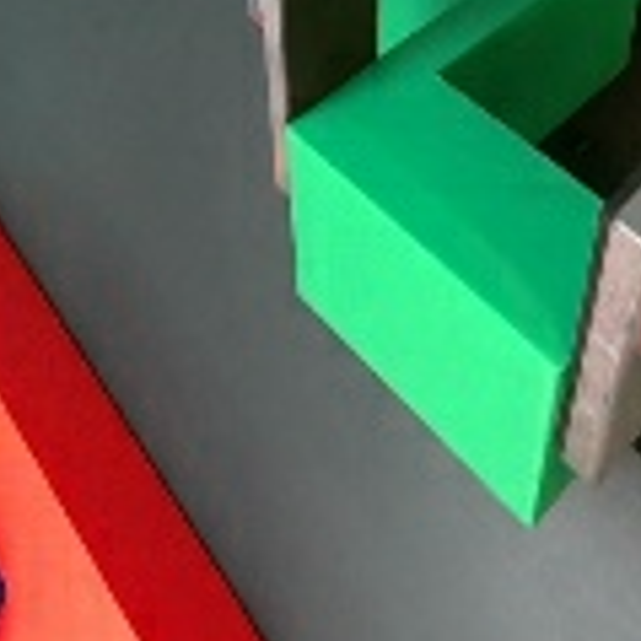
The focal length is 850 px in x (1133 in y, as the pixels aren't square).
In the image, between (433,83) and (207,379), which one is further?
(207,379)

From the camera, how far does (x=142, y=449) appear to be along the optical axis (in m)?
0.31

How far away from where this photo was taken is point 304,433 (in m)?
0.28

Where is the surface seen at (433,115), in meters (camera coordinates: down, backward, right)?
(-0.029, -0.165, 0.022)

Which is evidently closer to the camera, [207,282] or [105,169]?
[207,282]

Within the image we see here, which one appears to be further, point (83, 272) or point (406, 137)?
point (83, 272)

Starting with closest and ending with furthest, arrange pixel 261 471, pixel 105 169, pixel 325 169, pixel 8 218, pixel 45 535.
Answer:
pixel 325 169, pixel 45 535, pixel 261 471, pixel 105 169, pixel 8 218

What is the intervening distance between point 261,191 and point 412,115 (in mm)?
138

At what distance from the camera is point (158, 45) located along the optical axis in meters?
0.33

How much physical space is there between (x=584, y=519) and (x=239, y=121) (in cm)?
15.9

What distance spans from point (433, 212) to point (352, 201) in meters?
0.01

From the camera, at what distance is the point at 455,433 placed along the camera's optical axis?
15.5 centimetres

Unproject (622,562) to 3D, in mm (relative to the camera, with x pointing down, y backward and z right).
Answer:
(48, -216, 81)

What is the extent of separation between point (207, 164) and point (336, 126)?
15.6cm

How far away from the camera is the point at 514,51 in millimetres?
186

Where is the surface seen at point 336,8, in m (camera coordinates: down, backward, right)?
(-0.043, -0.161, 0.003)

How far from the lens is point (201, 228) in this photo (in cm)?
31.0

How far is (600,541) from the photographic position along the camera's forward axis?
0.721 feet

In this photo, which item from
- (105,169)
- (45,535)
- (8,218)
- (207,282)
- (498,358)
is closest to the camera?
(498,358)

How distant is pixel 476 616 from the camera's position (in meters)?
0.24

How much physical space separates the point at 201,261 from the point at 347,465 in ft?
0.27

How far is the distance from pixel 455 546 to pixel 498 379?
0.369ft

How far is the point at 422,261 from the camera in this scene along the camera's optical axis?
146mm
